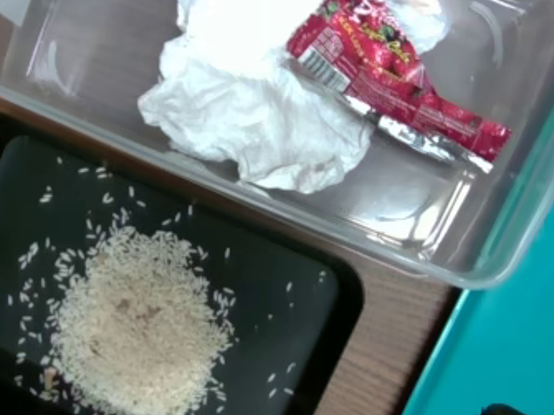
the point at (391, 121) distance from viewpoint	31.9cm.
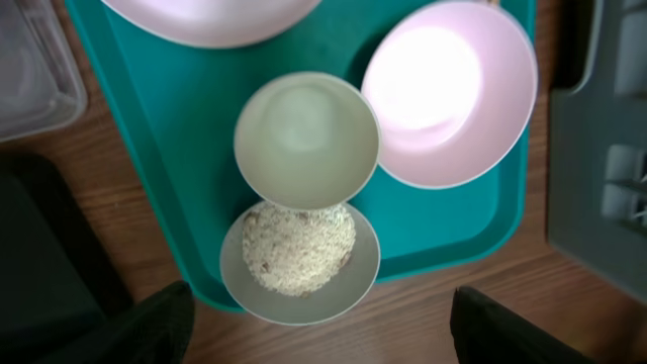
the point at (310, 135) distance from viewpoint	24.3cm.
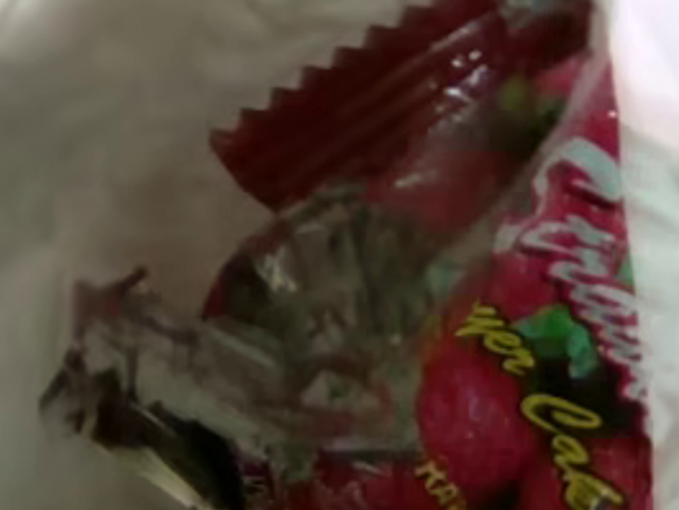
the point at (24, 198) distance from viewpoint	9.5cm.
